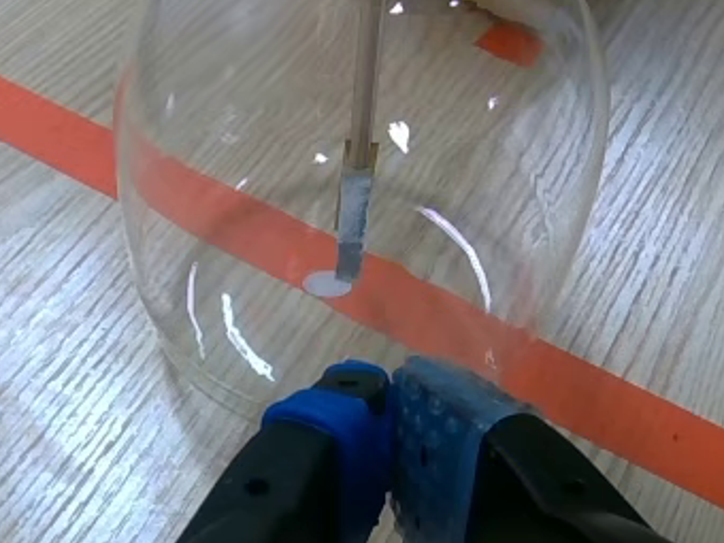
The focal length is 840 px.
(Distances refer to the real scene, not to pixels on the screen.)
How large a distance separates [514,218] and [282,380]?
80 millimetres

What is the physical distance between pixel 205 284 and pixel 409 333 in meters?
0.052

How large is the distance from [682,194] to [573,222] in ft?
0.114

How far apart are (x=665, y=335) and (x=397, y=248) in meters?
0.070

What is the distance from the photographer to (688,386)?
0.660 feet

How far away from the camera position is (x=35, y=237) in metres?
0.211

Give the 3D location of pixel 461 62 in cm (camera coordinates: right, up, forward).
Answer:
(3.0, 6.4, 26.7)

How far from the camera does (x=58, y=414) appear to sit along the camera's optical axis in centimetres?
18.2

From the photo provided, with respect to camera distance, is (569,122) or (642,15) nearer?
(569,122)

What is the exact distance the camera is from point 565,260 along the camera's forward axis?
0.222 metres

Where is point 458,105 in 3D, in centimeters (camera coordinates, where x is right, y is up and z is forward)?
(2.8, 4.8, 25.6)

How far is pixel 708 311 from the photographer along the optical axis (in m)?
0.216

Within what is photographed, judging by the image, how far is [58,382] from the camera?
18.7 centimetres

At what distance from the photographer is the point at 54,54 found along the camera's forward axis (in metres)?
0.253

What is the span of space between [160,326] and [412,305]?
2.42 inches

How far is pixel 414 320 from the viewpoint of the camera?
0.206 metres

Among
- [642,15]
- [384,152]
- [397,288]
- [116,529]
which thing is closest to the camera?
[116,529]

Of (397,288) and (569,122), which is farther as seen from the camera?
(569,122)

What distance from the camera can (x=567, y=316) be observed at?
0.693ft

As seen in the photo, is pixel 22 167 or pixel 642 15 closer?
pixel 22 167

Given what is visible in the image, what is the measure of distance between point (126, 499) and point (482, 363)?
8.7 cm

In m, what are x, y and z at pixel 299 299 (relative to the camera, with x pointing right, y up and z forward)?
(-0.015, -0.007, 0.205)

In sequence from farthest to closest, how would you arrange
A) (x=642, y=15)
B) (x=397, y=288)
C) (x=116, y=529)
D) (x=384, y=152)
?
1. (x=642, y=15)
2. (x=384, y=152)
3. (x=397, y=288)
4. (x=116, y=529)
